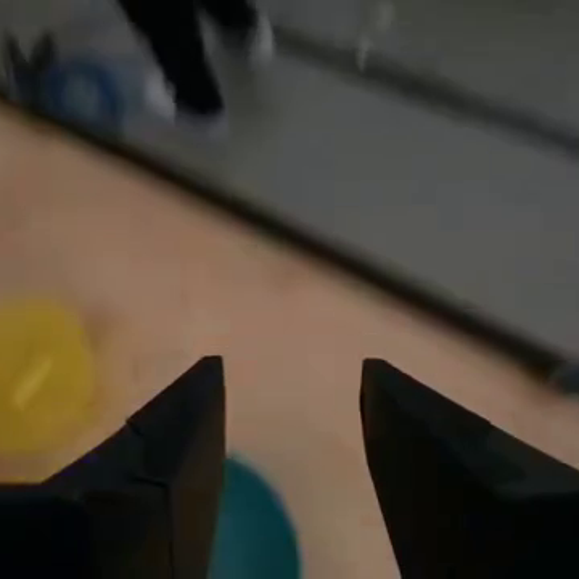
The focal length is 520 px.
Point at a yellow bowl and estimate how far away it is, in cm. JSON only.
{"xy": [12, 380], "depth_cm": 42.3}
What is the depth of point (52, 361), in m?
0.431
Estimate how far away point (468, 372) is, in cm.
41.0
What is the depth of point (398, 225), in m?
0.463
